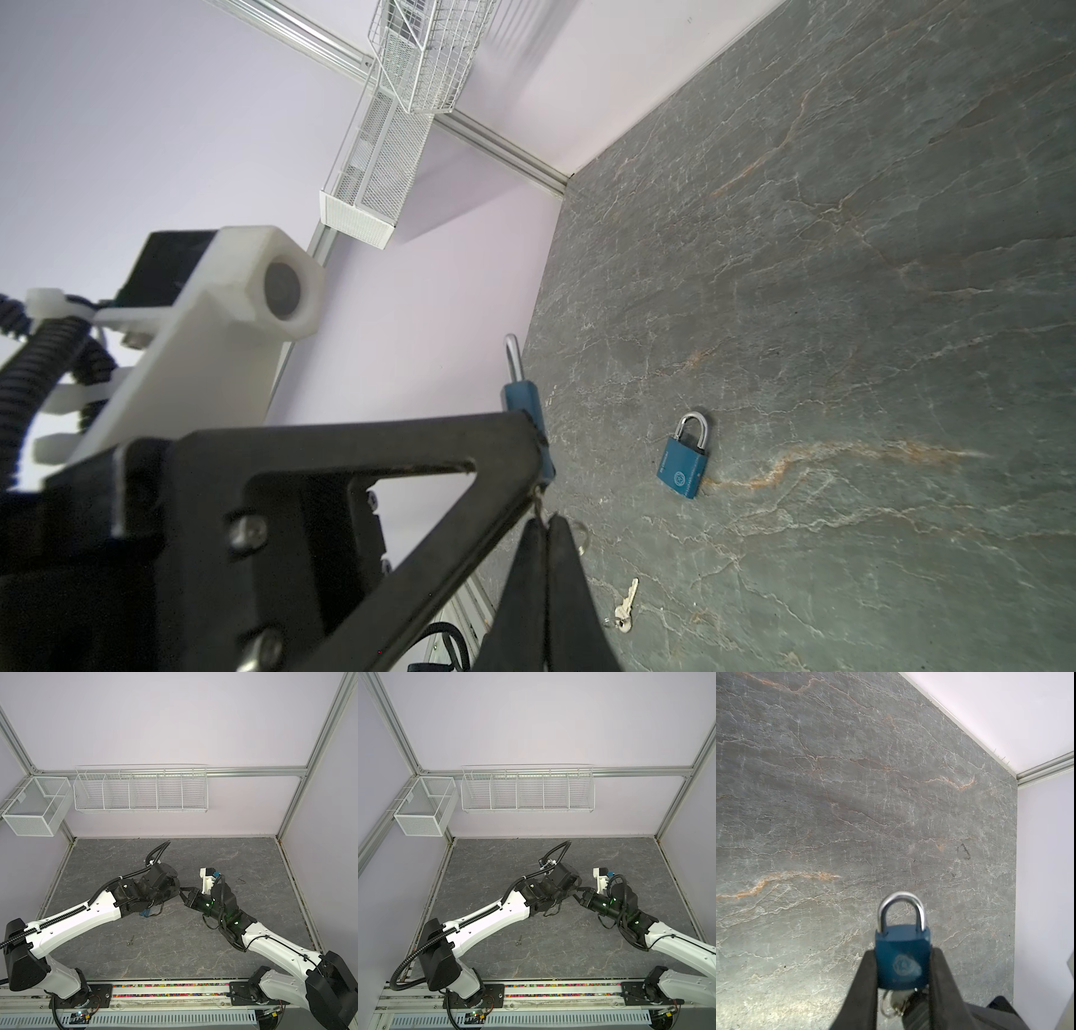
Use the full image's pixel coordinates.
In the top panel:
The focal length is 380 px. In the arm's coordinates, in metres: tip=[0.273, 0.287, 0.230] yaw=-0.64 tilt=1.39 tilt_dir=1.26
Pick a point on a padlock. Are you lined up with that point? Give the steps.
Padlock: at (527, 407)
Going straight down, the gripper lands at: (540, 539)
Error right in the picture: about 0.012 m (measured in the arm's xy plane; from this camera angle, the point appears left of the landing spot)
Error up in the picture: about 0.026 m
Picture right, in the arm's axes = (cos(yaw), sin(yaw)) = (cos(-0.64), sin(-0.64)) = (0.802, -0.597)
Picture up, in the arm's axes = (-sin(yaw), cos(yaw)) = (0.597, 0.802)
Move = error right * picture right + error up * picture up = 0.012 * (0.802, -0.597) + 0.026 * (0.597, 0.802) = (0.025, 0.014) m
Goal = tip + move = (0.273, 0.287) + (0.025, 0.014) = (0.298, 0.301) m
Distance to move = sqrt(0.025^2 + 0.014^2) = 0.029 m
Lined up (within 0.02 m)? 0.029 >= 0.02, so no
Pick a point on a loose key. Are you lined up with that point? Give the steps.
Loose key: at (626, 604)
Going straight down, the gripper lands at: (540, 539)
Error right in the picture: about -0.220 m (measured in the arm's xy plane; from this camera angle, the point appears right of the landing spot)
Error up in the picture: about 0.024 m (measured in the arm's xy plane; from this camera angle, the point appears below the landing spot)
Picture right, in the arm's axes = (cos(yaw), sin(yaw)) = (cos(-0.64), sin(-0.64)) = (0.802, -0.597)
Picture up, in the arm's axes = (-sin(yaw), cos(yaw)) = (0.597, 0.802)
Move = error right * picture right + error up * picture up = -0.220 * (0.802, -0.597) + 0.024 * (0.597, 0.802) = (-0.162, 0.151) m
Goal = tip + move = (0.273, 0.287) + (-0.162, 0.151) = (0.111, 0.438) m
Distance to move = sqrt((-0.162)^2 + 0.151^2) = 0.221 m
Lined up (within 0.02 m)? 0.221 >= 0.02, so no
